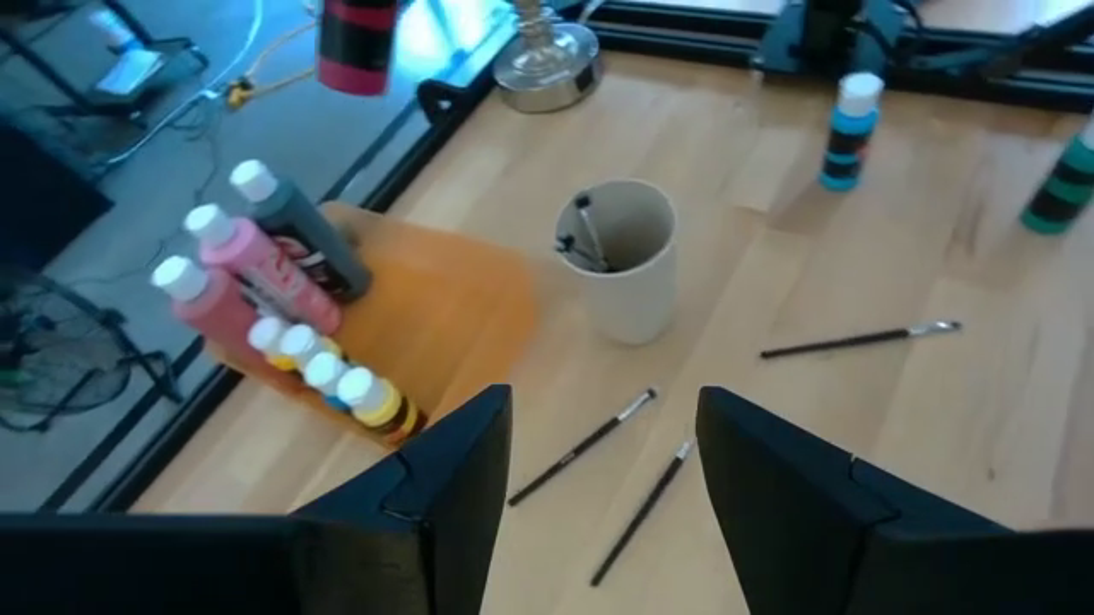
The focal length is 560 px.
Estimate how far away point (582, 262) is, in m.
0.387
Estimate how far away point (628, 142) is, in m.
0.594
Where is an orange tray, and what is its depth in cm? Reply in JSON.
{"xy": [438, 327], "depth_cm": 52.1}
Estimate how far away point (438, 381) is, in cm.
48.9
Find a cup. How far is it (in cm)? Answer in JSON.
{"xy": [628, 291], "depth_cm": 37.4}
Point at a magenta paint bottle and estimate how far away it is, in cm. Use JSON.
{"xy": [241, 250], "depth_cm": 43.8}
